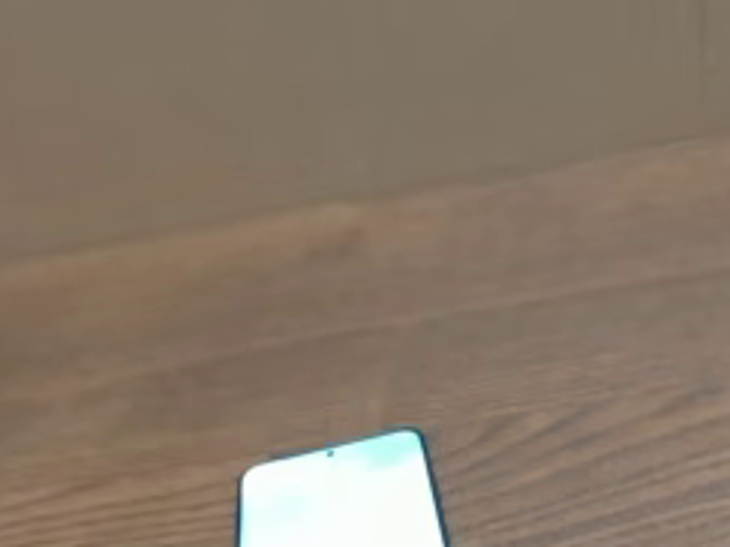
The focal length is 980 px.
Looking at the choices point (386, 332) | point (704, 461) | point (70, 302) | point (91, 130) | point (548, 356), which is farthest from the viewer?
point (91, 130)

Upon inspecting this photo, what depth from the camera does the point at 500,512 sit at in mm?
350

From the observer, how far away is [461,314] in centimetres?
47.9

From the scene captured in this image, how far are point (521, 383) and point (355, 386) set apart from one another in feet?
0.248

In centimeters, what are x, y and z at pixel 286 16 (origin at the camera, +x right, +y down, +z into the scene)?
(-4.5, -15.1, 58.7)

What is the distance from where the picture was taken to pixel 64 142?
0.628 m

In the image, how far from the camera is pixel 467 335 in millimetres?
461

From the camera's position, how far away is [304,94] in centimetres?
60.7

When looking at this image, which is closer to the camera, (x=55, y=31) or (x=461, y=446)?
(x=461, y=446)

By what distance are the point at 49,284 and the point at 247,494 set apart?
291mm

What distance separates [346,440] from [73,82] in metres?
0.323

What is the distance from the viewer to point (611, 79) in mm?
595

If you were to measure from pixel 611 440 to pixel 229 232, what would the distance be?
325 millimetres

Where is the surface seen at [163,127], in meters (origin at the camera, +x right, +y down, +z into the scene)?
(-0.124, -0.090, 0.621)

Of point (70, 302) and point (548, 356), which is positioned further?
point (70, 302)

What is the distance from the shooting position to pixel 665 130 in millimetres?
607

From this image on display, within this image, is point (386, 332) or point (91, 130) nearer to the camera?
point (386, 332)

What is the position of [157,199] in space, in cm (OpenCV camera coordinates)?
(-13.3, -4.7, 64.3)

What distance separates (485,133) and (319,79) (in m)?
0.107

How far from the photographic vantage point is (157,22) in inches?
23.33

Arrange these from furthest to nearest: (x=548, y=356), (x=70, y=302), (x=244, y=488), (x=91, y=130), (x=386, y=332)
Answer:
1. (x=91, y=130)
2. (x=70, y=302)
3. (x=386, y=332)
4. (x=548, y=356)
5. (x=244, y=488)

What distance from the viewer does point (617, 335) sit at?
0.434m

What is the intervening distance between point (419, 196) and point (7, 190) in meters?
0.266
